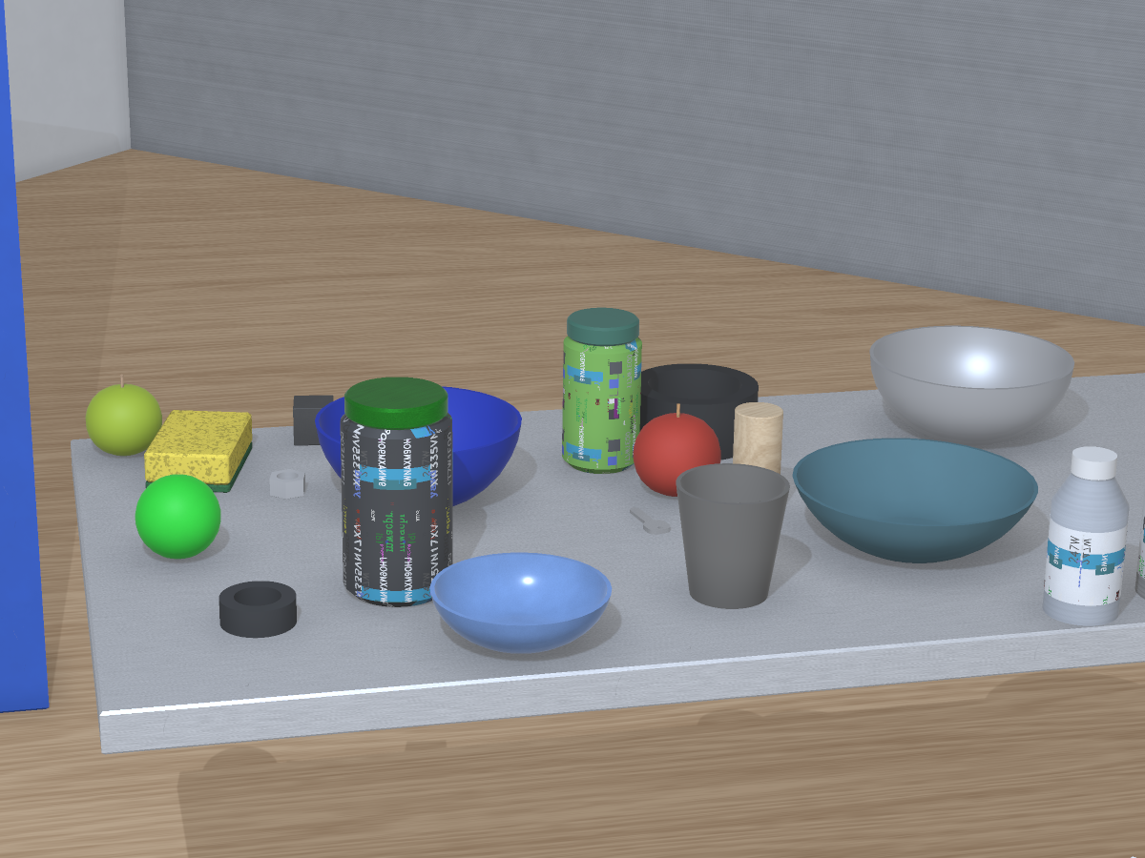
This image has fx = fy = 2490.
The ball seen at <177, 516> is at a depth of 174 centimeters.
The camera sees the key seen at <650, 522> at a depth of 185 centimeters.
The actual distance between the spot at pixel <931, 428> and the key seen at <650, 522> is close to 29 centimeters.
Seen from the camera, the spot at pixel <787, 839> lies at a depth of 277 centimeters.
